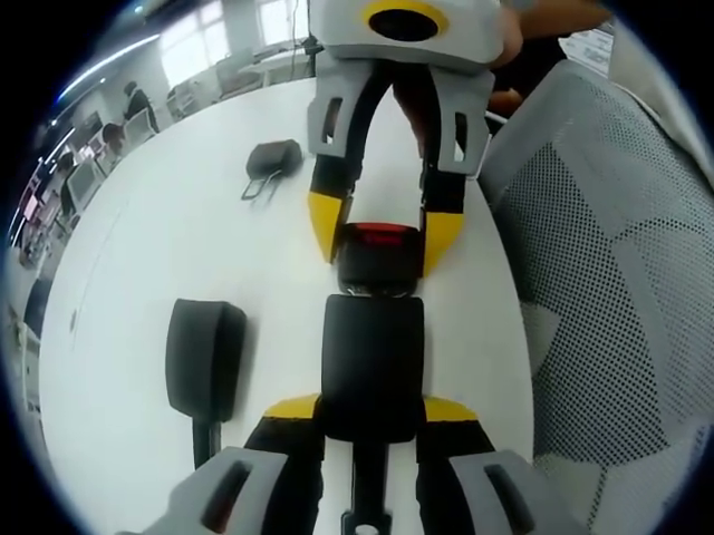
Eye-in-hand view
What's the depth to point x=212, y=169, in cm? Roughly 23.6 cm.
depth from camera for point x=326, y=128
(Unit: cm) Roughly 11.0 cm.
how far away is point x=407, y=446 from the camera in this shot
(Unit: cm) Roughly 11.1 cm.
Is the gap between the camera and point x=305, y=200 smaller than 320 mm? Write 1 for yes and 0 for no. 1
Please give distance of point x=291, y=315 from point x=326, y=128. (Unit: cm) Roughly 11.7 cm.
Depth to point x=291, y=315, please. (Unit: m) Roughly 0.149 m.
